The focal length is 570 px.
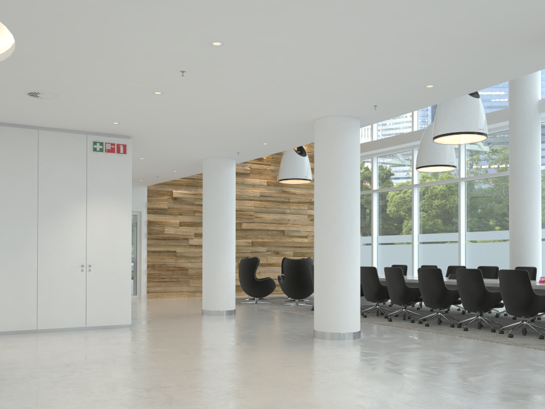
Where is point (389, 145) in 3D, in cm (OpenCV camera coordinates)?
(334, -166, 1638)

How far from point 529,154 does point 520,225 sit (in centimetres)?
155

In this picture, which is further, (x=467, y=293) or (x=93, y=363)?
(x=467, y=293)

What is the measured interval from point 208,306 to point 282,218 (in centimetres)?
718

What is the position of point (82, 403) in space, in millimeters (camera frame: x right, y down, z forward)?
(-1477, 1541, 4305)

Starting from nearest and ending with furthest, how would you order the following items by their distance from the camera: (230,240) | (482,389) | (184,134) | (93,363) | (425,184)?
(482,389), (93,363), (184,134), (230,240), (425,184)

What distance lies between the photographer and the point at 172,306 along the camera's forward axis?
517 inches

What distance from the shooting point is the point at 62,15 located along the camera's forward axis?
4778 millimetres

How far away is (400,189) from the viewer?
16.6m

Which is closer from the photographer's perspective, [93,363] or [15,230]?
[93,363]

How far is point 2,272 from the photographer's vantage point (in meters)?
8.24

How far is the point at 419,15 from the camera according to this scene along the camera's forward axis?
4737 mm

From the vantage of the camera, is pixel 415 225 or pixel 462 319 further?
pixel 415 225

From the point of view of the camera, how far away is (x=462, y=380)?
5.14m

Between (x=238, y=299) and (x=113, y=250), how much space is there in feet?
21.0

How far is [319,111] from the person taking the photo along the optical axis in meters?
7.75

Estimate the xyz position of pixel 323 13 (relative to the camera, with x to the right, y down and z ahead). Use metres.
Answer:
(0.41, -1.53, 4.72)

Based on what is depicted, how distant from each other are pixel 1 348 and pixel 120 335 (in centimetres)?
165

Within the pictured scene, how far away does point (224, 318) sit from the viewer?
1049 centimetres

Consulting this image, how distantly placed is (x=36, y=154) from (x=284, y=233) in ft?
33.2

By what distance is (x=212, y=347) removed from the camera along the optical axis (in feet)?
23.2

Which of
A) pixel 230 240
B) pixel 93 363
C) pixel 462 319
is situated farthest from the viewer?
pixel 230 240

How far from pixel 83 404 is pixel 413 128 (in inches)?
536
